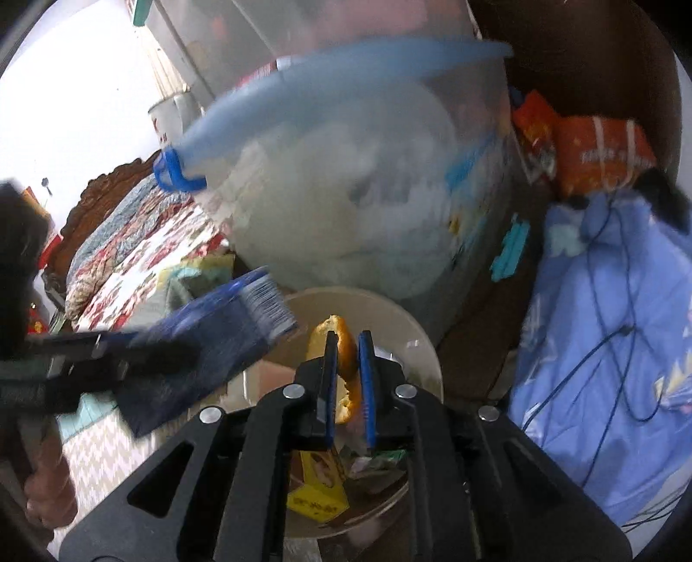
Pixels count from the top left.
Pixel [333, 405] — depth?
From the lens, pixel [333, 405] is about 78 mm away.
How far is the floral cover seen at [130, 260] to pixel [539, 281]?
The floral cover seen at [130, 260] and pixel [539, 281] sit about 1541 mm from each other.
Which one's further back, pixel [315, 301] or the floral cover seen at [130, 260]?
Of pixel [315, 301] and the floral cover seen at [130, 260], the one sitting further away is the floral cover seen at [130, 260].
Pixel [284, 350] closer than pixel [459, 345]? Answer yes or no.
Yes
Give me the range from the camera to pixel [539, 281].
Pixel [539, 281] sits 334 mm from the camera.
